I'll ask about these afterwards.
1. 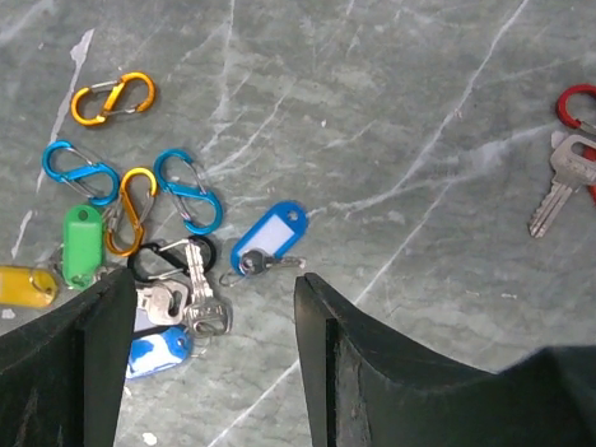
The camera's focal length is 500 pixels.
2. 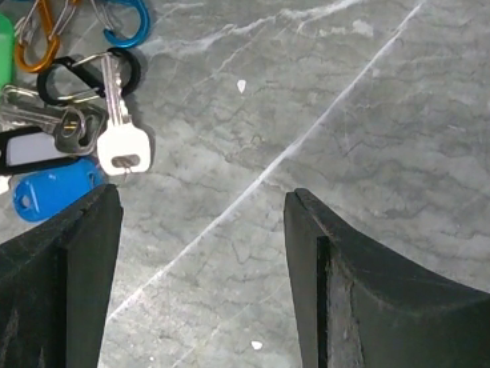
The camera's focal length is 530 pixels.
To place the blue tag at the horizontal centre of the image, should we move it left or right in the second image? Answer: Right.
